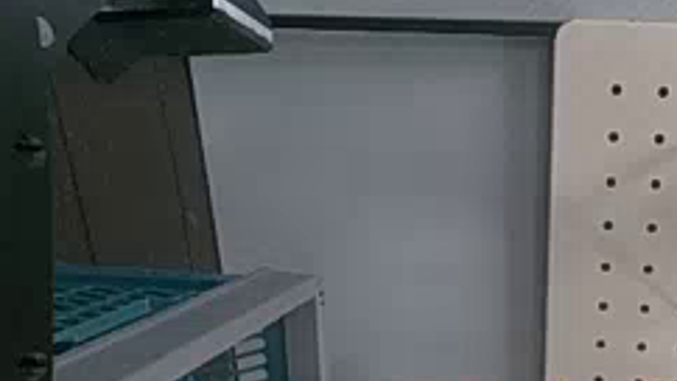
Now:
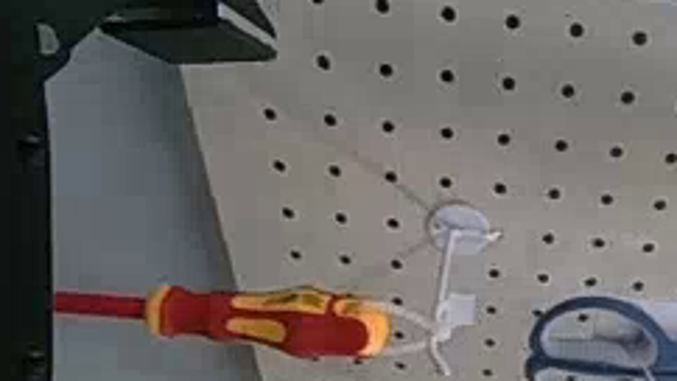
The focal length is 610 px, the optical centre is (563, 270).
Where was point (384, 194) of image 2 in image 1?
out of view
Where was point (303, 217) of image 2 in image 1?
[612, 347]
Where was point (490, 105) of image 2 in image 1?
out of view
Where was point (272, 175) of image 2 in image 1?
[596, 314]
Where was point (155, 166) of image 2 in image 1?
[492, 317]
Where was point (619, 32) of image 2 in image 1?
out of view
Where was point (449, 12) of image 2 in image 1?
out of view
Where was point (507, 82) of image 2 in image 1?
out of view
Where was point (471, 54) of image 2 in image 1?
out of view
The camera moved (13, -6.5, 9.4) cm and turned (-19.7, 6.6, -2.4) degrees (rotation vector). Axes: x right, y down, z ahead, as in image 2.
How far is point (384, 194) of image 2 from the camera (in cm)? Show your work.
Match in image 1: out of view, so can't triangulate
Depth by eye: about 32.8 cm
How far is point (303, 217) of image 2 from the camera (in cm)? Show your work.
Match in image 1: (612, 347)
Lens distortion: small
Without the rotation = (612, 347) rotated by (19.7, -6.6, 2.4) degrees = (542, 135)
Disparity in x = 542 - 303 = 239 px
Pixels from centre = 542 - 563 = -21 px
Depth = (focal length * move right - pixels from centre * move ahead) / disparity = (610 * 13 - (-21) * 9.4) / 239 = (7930 - (-197.4)) / 239 = 8127.4 / 239 = 34.0 cm
